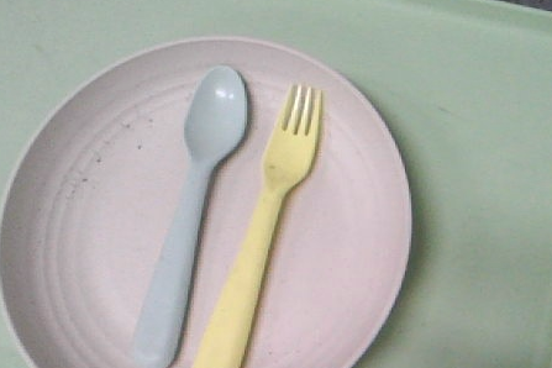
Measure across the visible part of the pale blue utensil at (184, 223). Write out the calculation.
Physical span ≈ 15.8 cm
Endpoints: (140, 367), (232, 69)
Span in the image = √((232 − 140)² + (367 − 69)²) = 312 px
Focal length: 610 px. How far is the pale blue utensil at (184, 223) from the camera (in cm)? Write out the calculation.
Depth = focal length × physical span ÷ span in the image = 610 × 15.8 ÷ 312 = 30.9 cm
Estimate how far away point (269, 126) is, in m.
0.324
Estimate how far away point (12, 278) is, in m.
0.287
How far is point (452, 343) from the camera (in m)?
0.291
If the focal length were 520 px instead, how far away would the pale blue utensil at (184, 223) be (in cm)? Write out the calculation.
Depth = focal length × physical span ÷ span in the image = 520 × 15.8 ÷ 312 = 26.3 cm
